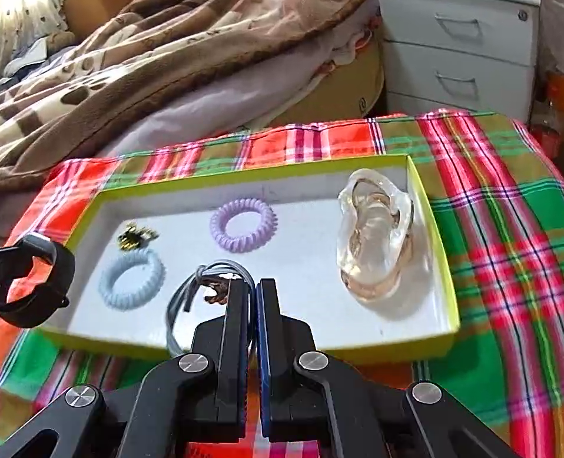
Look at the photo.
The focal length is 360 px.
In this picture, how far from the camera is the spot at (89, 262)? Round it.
11 inches
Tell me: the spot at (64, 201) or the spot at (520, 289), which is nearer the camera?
The spot at (520, 289)
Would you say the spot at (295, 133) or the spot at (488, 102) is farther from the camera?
The spot at (488, 102)
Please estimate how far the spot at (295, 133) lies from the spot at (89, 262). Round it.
9 inches
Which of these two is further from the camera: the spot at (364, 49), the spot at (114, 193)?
The spot at (364, 49)
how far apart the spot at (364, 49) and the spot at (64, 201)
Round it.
30 inches
